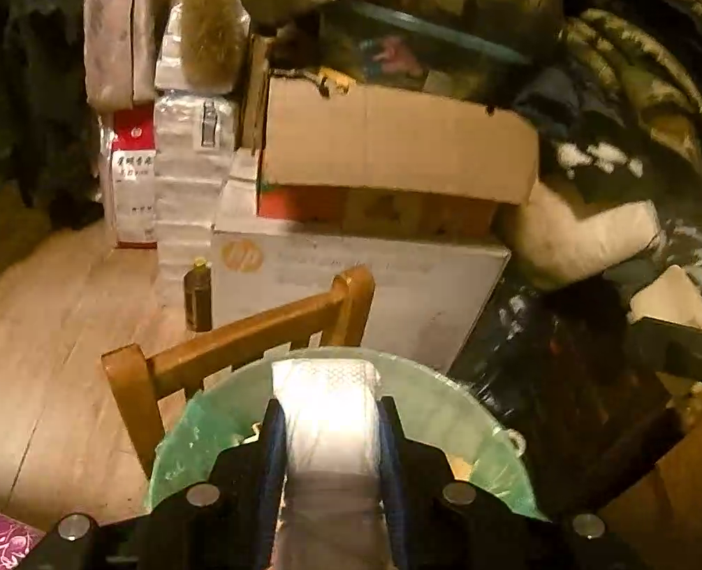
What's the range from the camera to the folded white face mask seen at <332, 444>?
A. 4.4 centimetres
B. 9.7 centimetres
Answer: B
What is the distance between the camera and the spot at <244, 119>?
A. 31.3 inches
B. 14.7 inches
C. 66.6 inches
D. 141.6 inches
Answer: A
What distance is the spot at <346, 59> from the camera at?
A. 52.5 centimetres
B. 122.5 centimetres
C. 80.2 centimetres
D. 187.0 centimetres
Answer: A
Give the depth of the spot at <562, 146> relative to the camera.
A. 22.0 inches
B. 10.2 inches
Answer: A
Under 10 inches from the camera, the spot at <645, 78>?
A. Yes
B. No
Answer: B
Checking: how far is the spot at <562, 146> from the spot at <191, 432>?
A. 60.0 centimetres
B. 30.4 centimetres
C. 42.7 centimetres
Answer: A
